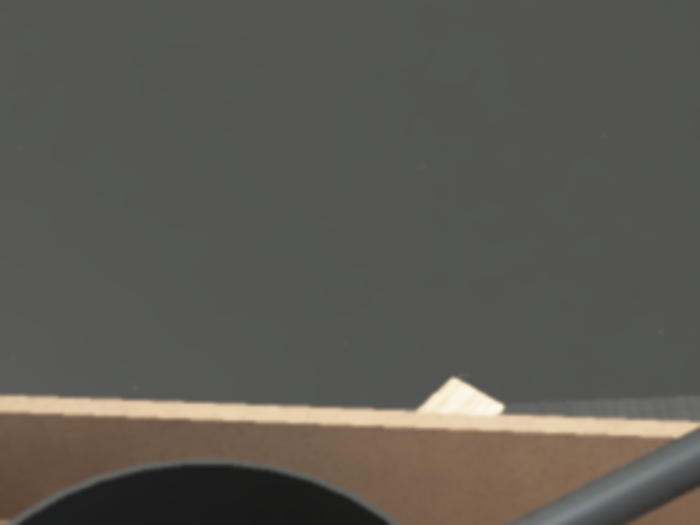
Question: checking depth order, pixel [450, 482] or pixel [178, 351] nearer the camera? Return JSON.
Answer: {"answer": "pixel [450, 482]"}

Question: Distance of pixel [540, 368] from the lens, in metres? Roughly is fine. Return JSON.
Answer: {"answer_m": 1.9}

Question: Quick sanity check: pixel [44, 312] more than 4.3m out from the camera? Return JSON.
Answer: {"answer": false}

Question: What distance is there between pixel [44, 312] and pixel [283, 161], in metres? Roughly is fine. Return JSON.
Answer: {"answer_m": 0.3}

